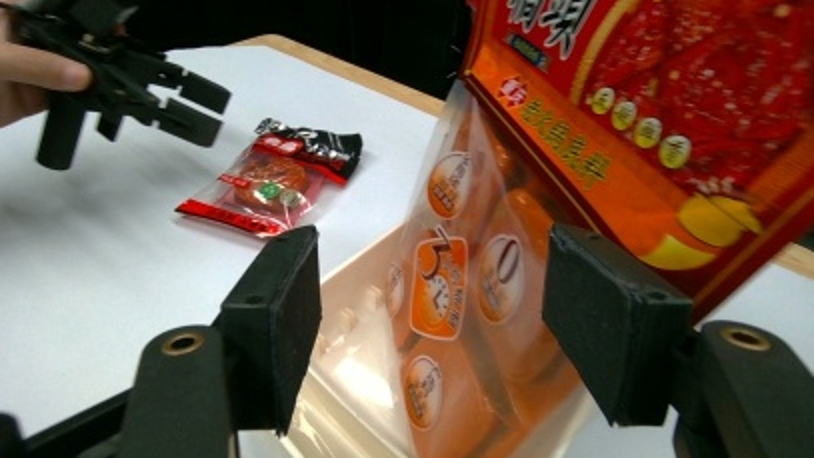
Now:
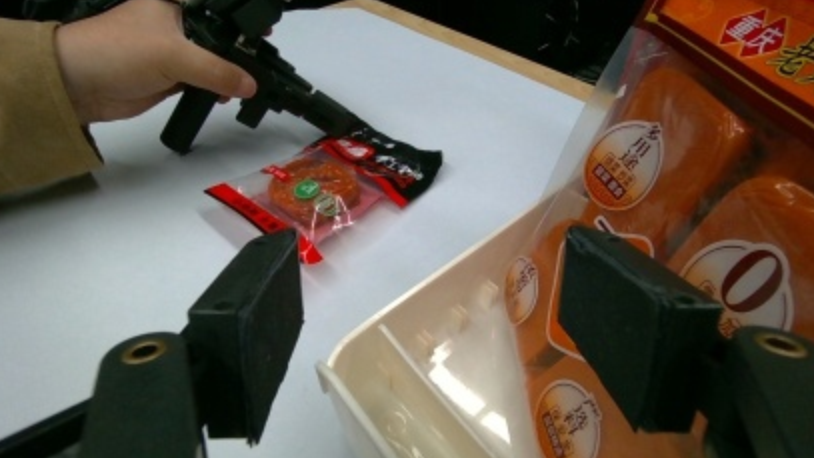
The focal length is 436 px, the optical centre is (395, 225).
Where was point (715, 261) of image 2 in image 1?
[495, 249]
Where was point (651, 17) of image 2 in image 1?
[467, 72]
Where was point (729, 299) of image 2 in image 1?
[500, 275]
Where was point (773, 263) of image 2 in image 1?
[515, 248]
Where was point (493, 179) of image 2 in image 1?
[384, 199]
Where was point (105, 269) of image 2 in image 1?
[11, 306]
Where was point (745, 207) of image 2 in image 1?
[506, 211]
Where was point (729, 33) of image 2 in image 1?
[501, 89]
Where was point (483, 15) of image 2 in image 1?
[394, 45]
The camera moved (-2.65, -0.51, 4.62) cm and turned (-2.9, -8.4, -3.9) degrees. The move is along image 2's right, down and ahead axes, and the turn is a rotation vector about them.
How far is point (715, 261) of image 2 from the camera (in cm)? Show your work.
Same point in image 1: (495, 249)
Lens distortion: small
Without the rotation = (495, 249) rotated by (2.9, 8.4, 3.9) degrees = (564, 237)
Shift in x = 564 - 715 = -151 px
Pixels from centre = 564 - 395 = 169 px
Depth = (focal length * move right - pixels from centre * move ahead) / shift = (436 * (-2.65) - 169 * 4.62) / (-151) = (-1155.4 - 780.78) / (-151) = -1936.18 / (-151) = 12.8 cm
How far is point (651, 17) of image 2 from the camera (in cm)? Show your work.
Same point in image 1: (467, 72)
Lens distortion: small
Without the rotation = (467, 72) rotated by (2.9, 8.4, 3.9) degrees = (549, 48)
Shift in x = 549 - 651 = -102 px
Pixels from centre = 549 - 395 = 154 px
Depth = (focal length * move right - pixels from centre * move ahead) / shift = (436 * (-2.65) - 154 * 4.62) / (-102) = (-1155.4 - 711.48) / (-102) = -1866.88 / (-102) = 18.3 cm
